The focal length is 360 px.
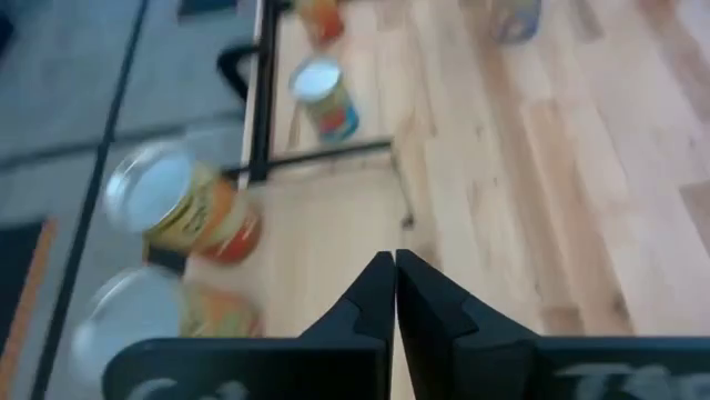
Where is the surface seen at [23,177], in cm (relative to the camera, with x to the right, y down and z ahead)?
(-178.6, -14.2, 189.8)

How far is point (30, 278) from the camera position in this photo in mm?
1596

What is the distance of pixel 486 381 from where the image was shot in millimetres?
48

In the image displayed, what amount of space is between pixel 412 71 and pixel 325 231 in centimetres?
34.3

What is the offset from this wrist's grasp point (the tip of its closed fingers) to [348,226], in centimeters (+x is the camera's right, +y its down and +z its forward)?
(-1.8, -0.1, 18.9)

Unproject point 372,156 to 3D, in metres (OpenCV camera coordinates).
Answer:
(0.019, -0.066, 0.496)

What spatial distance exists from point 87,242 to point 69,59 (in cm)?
143.1

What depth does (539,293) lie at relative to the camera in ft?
1.241

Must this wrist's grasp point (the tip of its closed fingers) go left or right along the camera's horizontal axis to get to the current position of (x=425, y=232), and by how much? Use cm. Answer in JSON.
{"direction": "right", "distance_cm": 7.1}

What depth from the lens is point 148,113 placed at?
1.889 meters

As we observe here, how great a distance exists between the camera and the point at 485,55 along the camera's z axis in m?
0.520

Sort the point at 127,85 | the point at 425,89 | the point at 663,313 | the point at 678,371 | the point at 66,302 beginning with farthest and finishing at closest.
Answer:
the point at 127,85 > the point at 66,302 > the point at 425,89 > the point at 663,313 > the point at 678,371

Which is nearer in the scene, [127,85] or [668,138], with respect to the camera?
[668,138]

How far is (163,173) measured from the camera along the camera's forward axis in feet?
0.774

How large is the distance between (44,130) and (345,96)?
7.810 feet

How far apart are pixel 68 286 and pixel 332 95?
170.8 centimetres

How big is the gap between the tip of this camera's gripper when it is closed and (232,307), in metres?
0.185

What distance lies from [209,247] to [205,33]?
7.137ft

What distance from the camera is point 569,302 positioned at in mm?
369

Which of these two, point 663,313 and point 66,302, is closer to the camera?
point 663,313

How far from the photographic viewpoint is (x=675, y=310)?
34.5 centimetres

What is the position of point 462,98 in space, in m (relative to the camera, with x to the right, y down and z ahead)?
(0.144, -0.147, 0.499)

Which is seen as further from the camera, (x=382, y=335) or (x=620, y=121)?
(x=620, y=121)

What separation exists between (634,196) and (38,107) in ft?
9.476

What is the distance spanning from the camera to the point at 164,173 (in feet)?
0.774

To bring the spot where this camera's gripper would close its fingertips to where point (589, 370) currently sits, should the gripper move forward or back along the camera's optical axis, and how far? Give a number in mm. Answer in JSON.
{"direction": "back", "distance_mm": 74}

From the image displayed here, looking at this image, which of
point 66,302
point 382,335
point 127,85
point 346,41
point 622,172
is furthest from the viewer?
point 127,85
